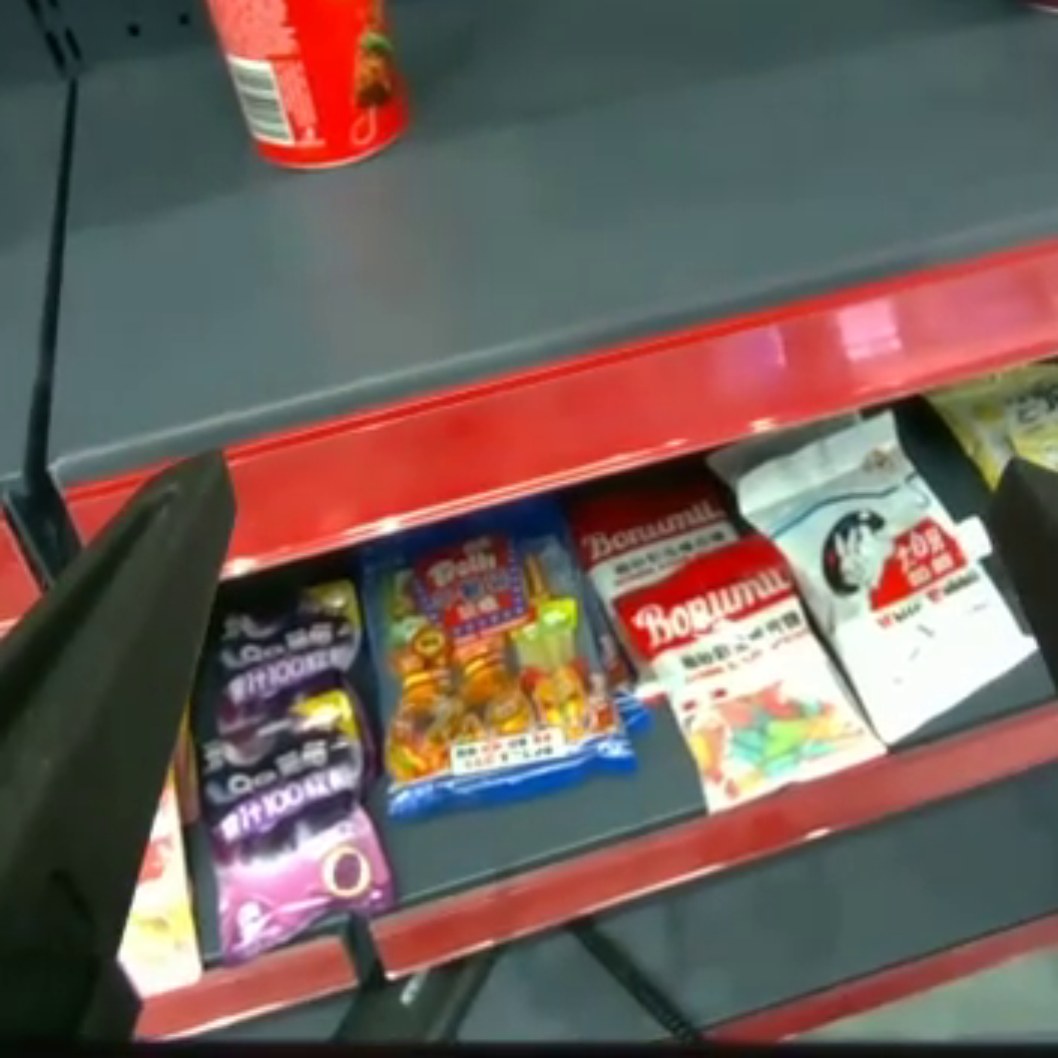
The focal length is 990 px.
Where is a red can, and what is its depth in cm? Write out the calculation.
Position in the image: (296, 22)
Endpoints: (232, 79), (391, 46)
Size in pixels = sqrt((391 - 232)**2 + (79 - 46)**2) = 162 px
Physical size ~ 6.3 cm
Distance from the camera = focal length * physical size / size in pixels = 990 * 6.3 / 162 = 38.5 cm
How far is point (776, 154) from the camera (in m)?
0.37
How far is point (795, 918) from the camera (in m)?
0.98
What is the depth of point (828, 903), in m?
0.99
